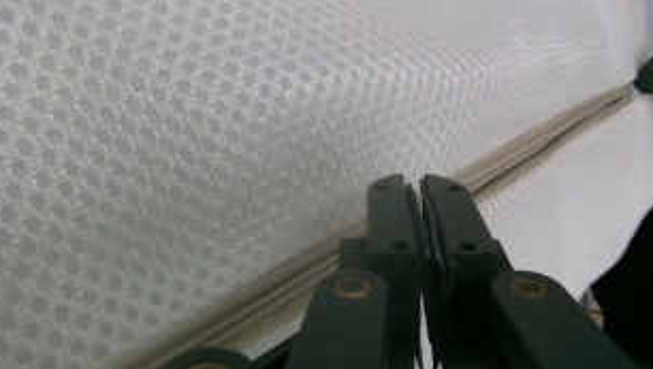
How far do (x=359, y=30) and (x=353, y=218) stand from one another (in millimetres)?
63

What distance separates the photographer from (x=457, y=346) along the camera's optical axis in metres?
0.075

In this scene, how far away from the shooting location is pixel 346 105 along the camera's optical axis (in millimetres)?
143

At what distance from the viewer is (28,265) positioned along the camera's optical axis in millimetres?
87

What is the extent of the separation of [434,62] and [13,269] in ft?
0.460

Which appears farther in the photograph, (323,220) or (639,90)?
(639,90)

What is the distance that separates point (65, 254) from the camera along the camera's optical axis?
83 millimetres

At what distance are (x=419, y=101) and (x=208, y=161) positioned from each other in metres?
0.082

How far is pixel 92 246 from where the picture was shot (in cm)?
8.5

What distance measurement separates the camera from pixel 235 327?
10.0 cm

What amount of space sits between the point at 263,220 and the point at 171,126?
0.032 m

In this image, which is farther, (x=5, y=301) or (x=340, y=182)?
(x=340, y=182)

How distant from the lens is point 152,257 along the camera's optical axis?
0.091m

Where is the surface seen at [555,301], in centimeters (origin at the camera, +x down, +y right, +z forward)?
(1.7, 3.2, 6.2)

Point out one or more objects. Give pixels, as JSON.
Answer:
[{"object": "zipper", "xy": [545, 139]}]

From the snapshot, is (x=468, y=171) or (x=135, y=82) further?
(x=468, y=171)

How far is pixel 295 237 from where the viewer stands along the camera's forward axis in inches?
4.60

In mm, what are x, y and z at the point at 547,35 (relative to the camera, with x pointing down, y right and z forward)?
(-76, 113, 227)
